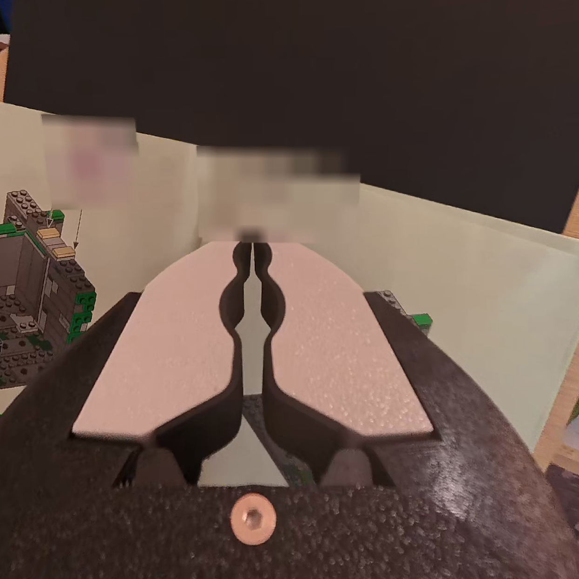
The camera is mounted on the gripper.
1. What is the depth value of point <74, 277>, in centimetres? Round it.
19 centimetres
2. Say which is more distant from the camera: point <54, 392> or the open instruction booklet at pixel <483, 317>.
the open instruction booklet at pixel <483, 317>
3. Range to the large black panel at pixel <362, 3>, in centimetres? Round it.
16 centimetres
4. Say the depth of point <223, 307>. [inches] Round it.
4 inches
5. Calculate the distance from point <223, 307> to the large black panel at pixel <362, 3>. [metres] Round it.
0.16 metres
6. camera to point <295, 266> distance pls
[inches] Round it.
4 inches
